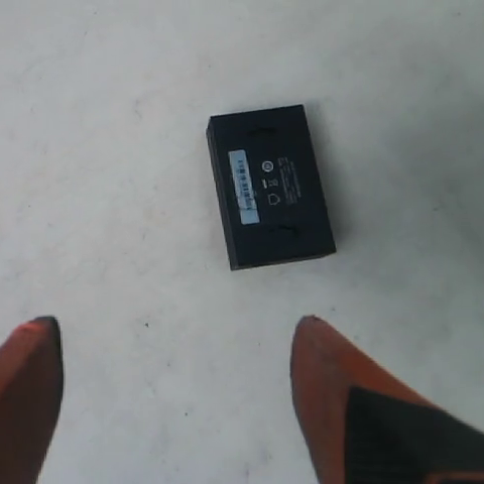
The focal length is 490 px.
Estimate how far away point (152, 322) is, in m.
0.264
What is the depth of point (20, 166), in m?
0.280
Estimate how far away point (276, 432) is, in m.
0.255
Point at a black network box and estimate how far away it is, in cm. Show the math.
Location: (266, 173)
Edge pixels: (256, 111), (283, 261)
Size in pixels = √((283 - 256)² + (261 - 111)²) = 152 px
Actual size ≈ 8.2 cm
Depth = focal length · actual size / size in pixels = 490 · 8.2 / 152 = 26.4 cm
